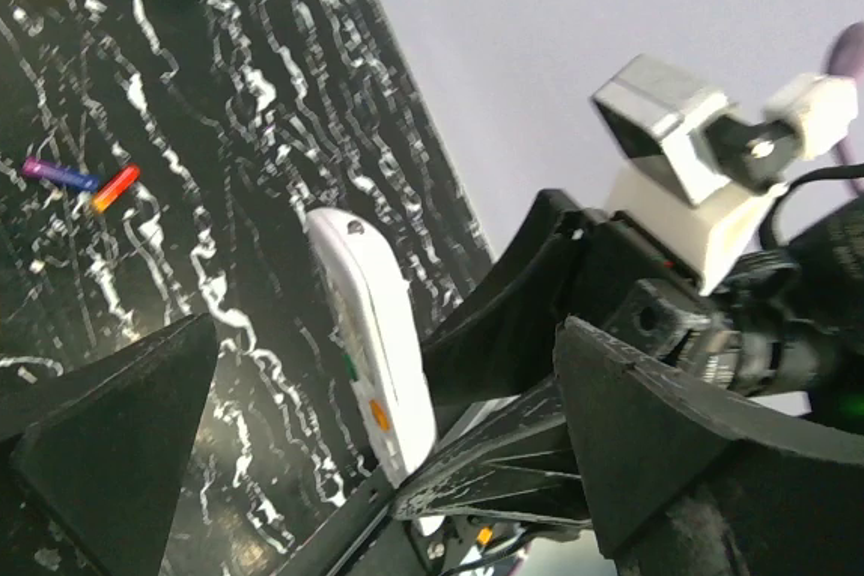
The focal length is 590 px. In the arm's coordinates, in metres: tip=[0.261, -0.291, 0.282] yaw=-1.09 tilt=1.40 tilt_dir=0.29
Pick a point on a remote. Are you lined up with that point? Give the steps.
Remote: at (374, 339)
Where the gripper would land if it went straight down: (19, 434)
Gap right in the picture ≈ 0.017 m
Gap up in the picture ≈ 0.005 m
Picture right, in the arm's axes = (cos(yaw), sin(yaw)) = (cos(-1.09), sin(-1.09)) = (0.462, -0.887)
Picture up, in the arm's axes = (-sin(yaw), cos(yaw)) = (0.887, 0.462)
Move = gap right * picture right + gap up * picture up = 0.017 * (0.462, -0.887) + 0.005 * (0.887, 0.462) = (0.012, -0.013) m
Target = tip + move = (0.261, -0.291) + (0.012, -0.013) = (0.273, -0.304) m
Length of the move = sqrt(0.012^2 + (-0.013)^2) = 0.018 m
Lined up (within 0.02 m)? 0.018 < 0.02, so yes
